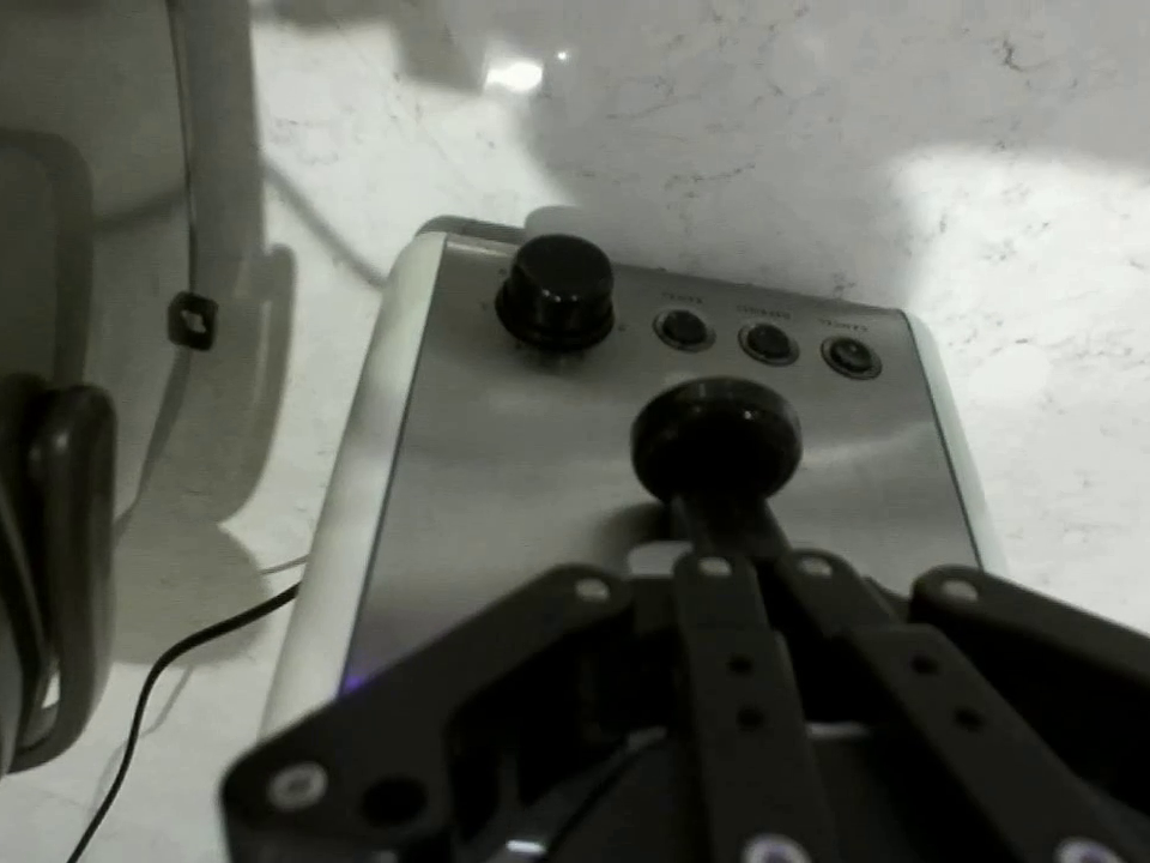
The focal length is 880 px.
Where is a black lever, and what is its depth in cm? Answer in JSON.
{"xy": [716, 434], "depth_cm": 16.3}
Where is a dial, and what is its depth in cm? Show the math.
Pixel: (558, 291)
Opposite edges: (496, 293), (612, 293)
Apparent size = 612 - 496 = 116 px
Physical size ≈ 2.9 cm
Depth = focal length × physical size / apparent size = 880 × 2.9 / 116 = 22.0 cm
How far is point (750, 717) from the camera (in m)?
0.089
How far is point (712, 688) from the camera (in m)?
0.093
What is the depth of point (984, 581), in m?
0.120
